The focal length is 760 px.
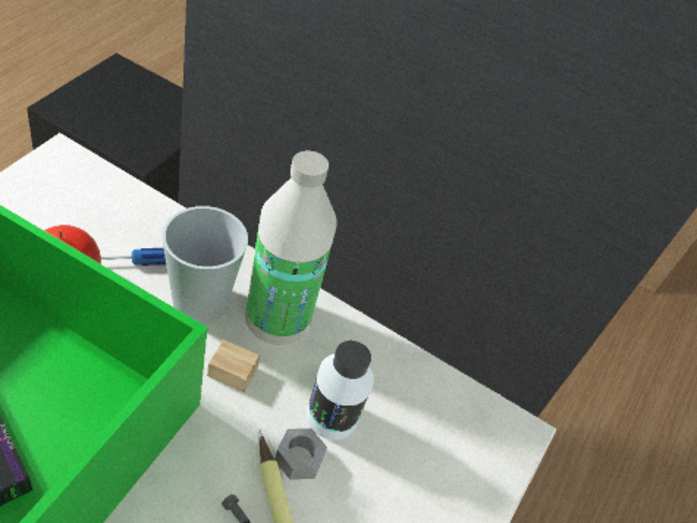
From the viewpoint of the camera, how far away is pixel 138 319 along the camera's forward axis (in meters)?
0.633

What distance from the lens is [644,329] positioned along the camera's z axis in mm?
2082

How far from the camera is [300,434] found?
0.669 m

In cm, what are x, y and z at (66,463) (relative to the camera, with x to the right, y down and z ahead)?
(-24.0, 17.2, 62.2)

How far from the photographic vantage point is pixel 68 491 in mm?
499

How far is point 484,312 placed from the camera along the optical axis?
3.547ft

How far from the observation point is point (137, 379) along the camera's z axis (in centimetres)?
69.0

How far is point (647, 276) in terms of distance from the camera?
2.153 meters

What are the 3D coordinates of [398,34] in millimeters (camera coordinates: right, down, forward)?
(54, -259, 893)

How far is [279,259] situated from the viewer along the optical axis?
663 mm

